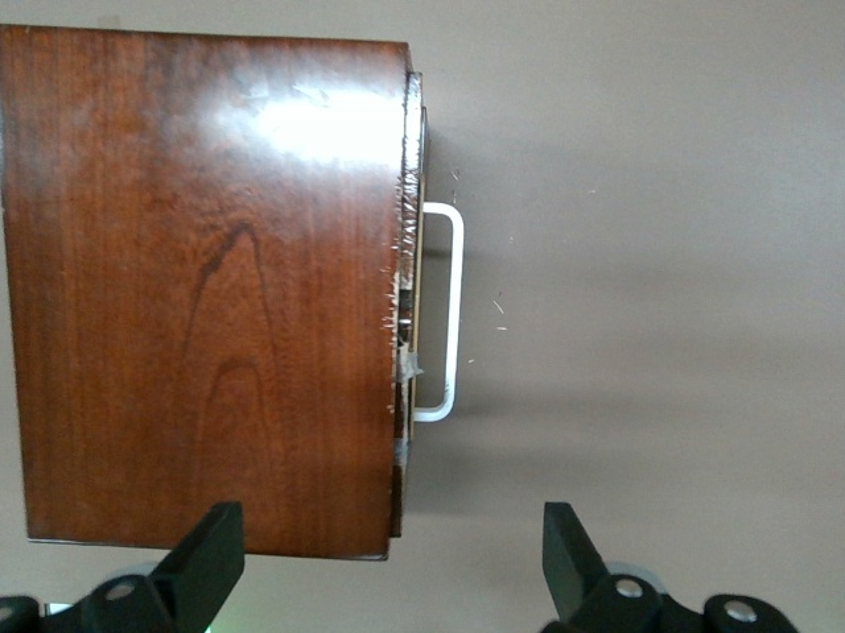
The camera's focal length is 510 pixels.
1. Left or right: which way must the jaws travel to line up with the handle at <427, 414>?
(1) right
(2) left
1
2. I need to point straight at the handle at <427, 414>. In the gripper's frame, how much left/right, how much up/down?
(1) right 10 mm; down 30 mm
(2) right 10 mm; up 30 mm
1
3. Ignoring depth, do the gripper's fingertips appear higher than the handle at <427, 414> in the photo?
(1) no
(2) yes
1
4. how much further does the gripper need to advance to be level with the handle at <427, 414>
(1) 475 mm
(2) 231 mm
2
